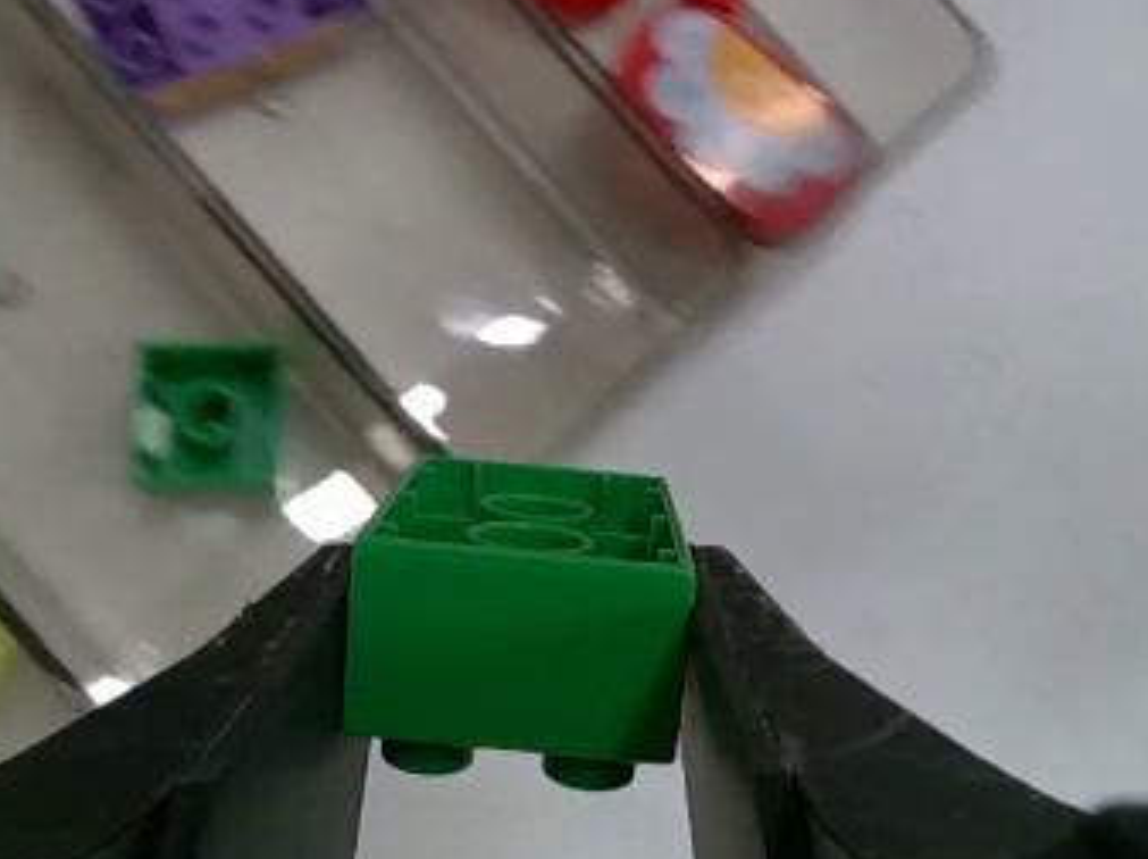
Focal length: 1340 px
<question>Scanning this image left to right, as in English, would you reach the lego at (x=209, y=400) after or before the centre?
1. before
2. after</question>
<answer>1. before</answer>
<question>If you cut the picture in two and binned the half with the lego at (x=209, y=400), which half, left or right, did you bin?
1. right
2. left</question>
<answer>2. left</answer>
